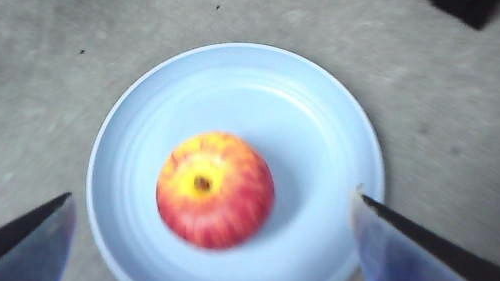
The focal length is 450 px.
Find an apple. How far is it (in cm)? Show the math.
Location: (215, 186)
Endpoints: (174, 151), (255, 232)
Size in the image = √((255 - 174)² + (232 - 151)²) = 115 px
Physical size ≈ 6.8 cm
Depth = focal length · physical size / size in the image = 450 · 6.8 / 115 = 26.6 cm
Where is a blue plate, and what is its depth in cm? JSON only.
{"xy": [264, 94], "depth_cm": 35.0}
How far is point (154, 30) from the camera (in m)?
0.386
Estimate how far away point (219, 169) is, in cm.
26.1
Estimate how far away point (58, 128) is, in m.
0.361
